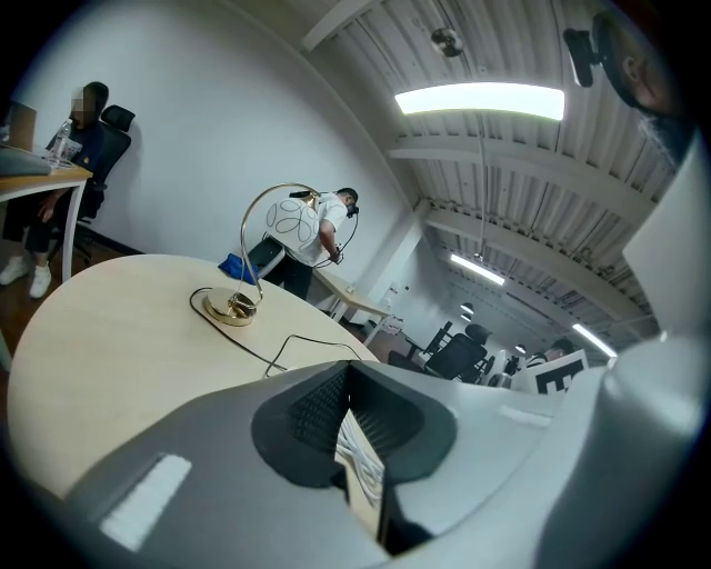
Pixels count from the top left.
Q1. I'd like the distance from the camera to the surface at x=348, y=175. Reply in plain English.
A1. The z-distance from the camera to the surface at x=348, y=175 is 6 feet.

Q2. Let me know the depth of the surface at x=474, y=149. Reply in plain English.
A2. The camera is separated from the surface at x=474, y=149 by 4 feet.

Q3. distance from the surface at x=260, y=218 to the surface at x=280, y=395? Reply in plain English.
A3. The 3D distance between the surface at x=260, y=218 and the surface at x=280, y=395 comes to 6 feet.

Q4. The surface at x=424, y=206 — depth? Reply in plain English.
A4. Measured from the camera, the surface at x=424, y=206 is 8 feet away.

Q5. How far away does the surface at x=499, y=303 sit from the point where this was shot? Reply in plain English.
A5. Relative to the camera, the surface at x=499, y=303 sits at a depth of 11 feet.

